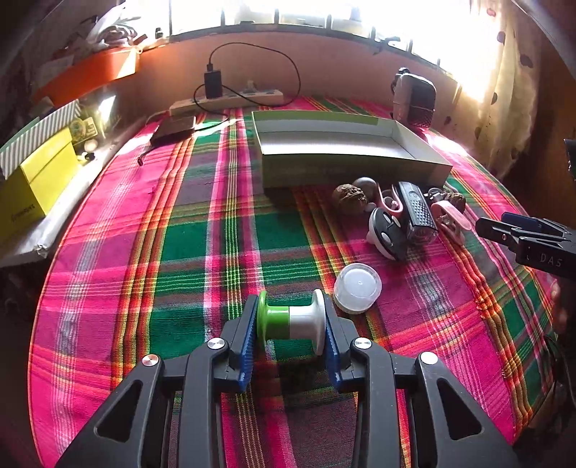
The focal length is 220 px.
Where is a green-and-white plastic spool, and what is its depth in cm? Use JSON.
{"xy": [291, 320], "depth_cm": 9.8}
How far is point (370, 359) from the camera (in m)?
0.07
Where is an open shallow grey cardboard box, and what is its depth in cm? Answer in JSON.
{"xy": [355, 164], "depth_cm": 19.7}
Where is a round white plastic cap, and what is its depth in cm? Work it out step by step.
Pixel: (357, 288)
Opposite edges: (340, 309), (372, 267)
Span in pixels = sqrt((372 - 340)^2 + (309 - 267)^2) = 53 px
True span: about 3.1 cm
Distance from the camera = focal length * true span / span in pixels = 220 * 3.1 / 53 = 12.9 cm
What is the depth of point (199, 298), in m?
0.13
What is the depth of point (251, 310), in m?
0.10
